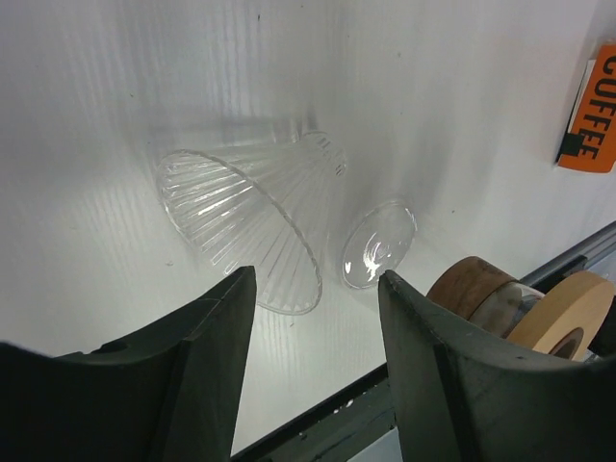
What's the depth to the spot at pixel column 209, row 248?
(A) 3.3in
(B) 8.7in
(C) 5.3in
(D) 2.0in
(B) 8.7in
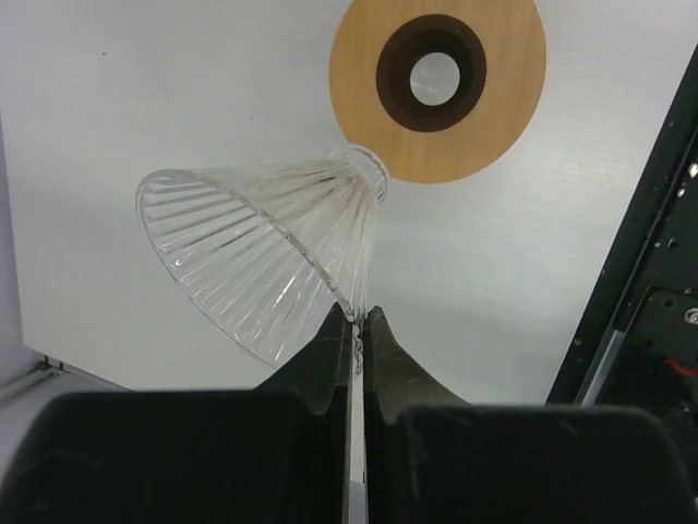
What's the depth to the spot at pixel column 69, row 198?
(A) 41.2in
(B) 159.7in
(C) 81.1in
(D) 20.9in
(D) 20.9in
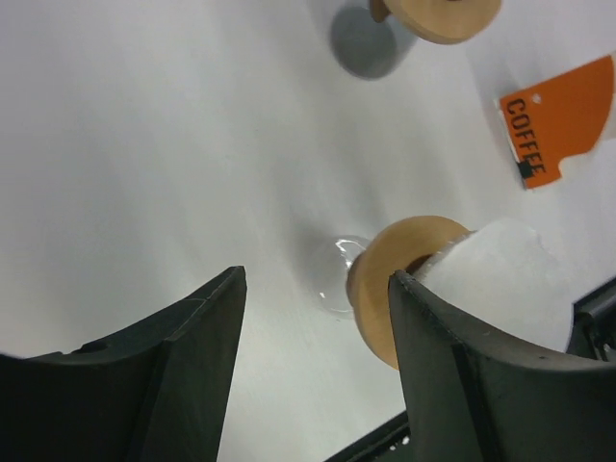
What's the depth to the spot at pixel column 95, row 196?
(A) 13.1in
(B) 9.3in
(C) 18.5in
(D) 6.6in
(A) 13.1in
